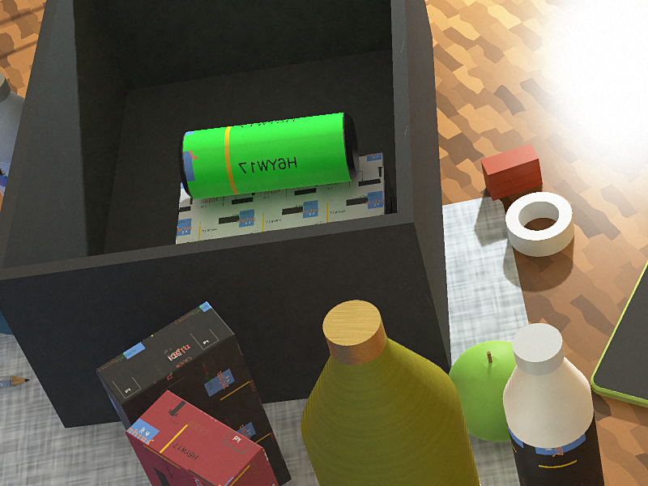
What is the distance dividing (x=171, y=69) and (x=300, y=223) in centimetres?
31.1

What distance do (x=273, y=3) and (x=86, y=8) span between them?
6.48 inches

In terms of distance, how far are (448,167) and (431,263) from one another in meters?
0.21

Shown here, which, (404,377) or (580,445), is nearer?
(404,377)

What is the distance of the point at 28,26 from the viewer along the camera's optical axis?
156.7 centimetres

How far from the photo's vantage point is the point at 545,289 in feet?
3.89

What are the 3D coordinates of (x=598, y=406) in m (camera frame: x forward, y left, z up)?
(1.101, -0.195, -0.116)

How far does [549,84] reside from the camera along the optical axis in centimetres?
134.3

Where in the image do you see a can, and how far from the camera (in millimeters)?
(269, 155), 1178 millimeters

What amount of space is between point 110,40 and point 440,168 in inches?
13.19

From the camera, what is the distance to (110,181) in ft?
4.47

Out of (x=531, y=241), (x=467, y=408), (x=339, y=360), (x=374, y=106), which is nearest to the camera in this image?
(x=339, y=360)

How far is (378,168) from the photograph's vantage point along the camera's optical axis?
3.975 ft

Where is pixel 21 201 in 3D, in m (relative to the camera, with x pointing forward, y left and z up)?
(1.133, 0.221, 0.030)

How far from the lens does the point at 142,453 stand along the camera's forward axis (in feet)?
3.12

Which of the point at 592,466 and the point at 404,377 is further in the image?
the point at 592,466

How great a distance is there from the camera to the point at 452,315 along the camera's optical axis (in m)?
1.19

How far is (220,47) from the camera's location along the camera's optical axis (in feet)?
4.65
